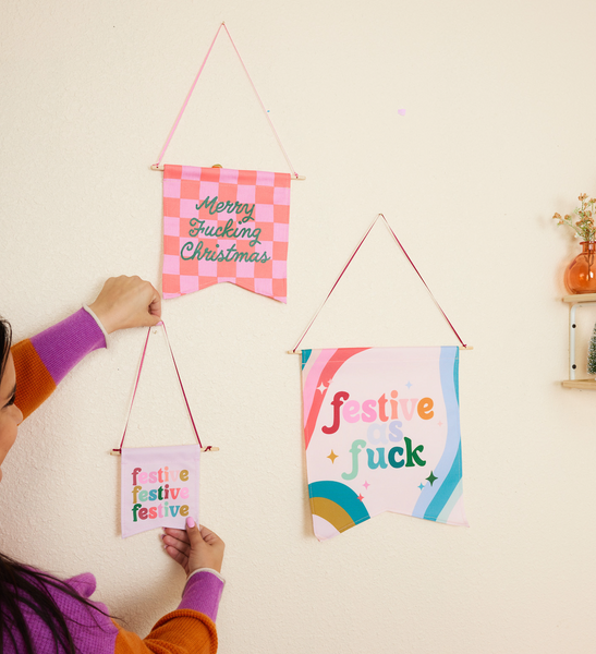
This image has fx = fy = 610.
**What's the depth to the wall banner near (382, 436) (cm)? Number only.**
96.7

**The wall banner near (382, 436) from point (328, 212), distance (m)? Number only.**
0.363

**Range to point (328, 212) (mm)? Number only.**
952

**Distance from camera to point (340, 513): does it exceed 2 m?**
no

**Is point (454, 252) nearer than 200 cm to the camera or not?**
yes

